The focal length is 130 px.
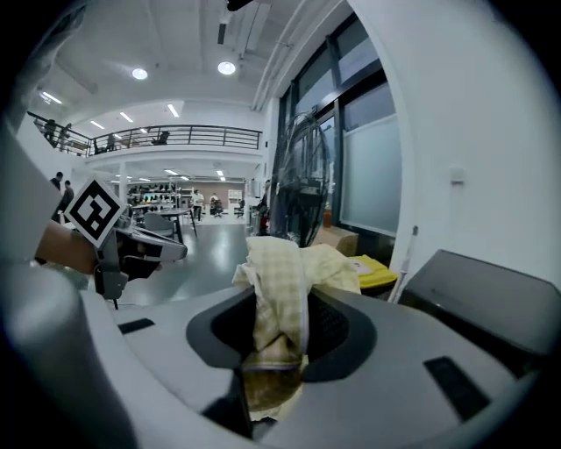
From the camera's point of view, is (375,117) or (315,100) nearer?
(375,117)

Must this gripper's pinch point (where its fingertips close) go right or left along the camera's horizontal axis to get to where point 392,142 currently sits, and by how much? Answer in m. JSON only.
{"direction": "right", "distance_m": 1.093}

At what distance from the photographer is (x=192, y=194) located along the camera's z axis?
495.9 centimetres

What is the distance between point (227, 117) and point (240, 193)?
316.2 centimetres

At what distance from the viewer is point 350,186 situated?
1595 millimetres

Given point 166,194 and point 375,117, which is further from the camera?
point 166,194

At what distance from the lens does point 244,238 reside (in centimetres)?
332.3

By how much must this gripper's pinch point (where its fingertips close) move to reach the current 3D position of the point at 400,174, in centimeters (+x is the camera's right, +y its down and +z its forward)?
(110.3, -46.5, 86.9)

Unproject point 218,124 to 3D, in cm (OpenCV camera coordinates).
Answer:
(-238.1, -346.3, 401.8)

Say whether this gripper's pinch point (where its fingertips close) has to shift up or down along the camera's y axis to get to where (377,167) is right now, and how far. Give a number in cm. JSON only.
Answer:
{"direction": "up", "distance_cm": 60.1}

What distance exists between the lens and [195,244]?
8.336ft

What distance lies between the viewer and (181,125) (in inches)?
137.51

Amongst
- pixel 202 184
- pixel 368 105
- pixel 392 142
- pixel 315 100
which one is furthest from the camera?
pixel 202 184

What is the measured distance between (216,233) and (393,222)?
3.834 m

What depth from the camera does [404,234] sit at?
71.7cm

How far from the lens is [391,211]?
1096 millimetres

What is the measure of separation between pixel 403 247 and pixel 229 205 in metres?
5.913

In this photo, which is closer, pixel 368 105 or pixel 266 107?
pixel 368 105

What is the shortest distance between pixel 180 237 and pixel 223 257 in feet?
2.818

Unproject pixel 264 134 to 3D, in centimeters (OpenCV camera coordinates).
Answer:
(-68.5, -300.5, 431.3)

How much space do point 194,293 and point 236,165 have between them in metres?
4.896

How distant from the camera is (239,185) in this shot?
222.54 inches

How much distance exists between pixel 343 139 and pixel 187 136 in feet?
16.838

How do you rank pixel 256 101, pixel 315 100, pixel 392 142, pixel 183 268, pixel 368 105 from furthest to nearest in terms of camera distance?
pixel 256 101
pixel 315 100
pixel 183 268
pixel 368 105
pixel 392 142

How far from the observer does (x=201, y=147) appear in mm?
3951

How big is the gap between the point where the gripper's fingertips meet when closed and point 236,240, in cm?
321.3

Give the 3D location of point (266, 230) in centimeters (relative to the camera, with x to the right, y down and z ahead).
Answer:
(-41.6, 30.9, 334.3)
